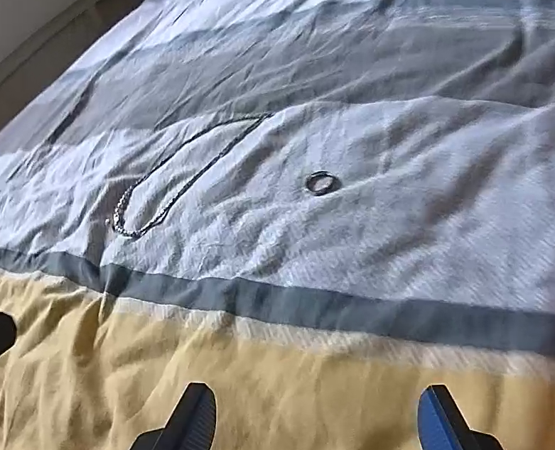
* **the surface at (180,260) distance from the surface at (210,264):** 2.8 cm
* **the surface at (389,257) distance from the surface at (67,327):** 24.1 cm
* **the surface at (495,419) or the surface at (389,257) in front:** the surface at (495,419)
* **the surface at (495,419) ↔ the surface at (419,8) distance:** 46.0 cm
